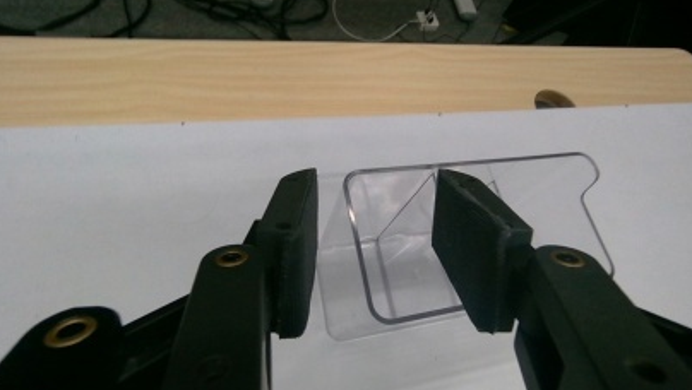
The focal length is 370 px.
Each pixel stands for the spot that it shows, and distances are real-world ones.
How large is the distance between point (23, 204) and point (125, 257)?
6.9cm

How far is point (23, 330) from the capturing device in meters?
0.20

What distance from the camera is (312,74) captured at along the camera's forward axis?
1.077 ft

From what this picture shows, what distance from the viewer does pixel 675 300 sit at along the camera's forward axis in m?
0.28

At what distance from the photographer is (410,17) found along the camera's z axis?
4.430 ft

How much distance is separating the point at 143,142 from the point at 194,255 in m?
0.09

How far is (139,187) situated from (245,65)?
0.14 meters

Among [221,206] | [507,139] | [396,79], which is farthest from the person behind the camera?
[396,79]

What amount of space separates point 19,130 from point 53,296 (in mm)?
115

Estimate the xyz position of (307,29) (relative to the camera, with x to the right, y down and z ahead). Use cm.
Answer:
(-13.1, -56.1, 126.3)

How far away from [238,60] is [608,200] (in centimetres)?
33.5

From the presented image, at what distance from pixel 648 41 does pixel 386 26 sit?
767mm

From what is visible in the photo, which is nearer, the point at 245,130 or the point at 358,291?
the point at 358,291

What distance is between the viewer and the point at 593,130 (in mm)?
336

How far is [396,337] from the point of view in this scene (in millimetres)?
229

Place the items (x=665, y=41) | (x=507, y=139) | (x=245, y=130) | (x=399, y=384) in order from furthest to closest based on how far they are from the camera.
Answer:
(x=665, y=41) > (x=507, y=139) > (x=245, y=130) > (x=399, y=384)

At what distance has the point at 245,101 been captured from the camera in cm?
30.3

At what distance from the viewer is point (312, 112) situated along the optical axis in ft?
1.02

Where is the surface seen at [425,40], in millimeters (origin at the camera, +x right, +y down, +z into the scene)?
(282, -548, 1309)

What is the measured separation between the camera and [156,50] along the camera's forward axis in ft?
1.01

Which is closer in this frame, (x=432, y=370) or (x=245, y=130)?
(x=432, y=370)

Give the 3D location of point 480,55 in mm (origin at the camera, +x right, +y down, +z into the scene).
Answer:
(138, -144, 380)

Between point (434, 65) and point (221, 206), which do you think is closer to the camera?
point (221, 206)
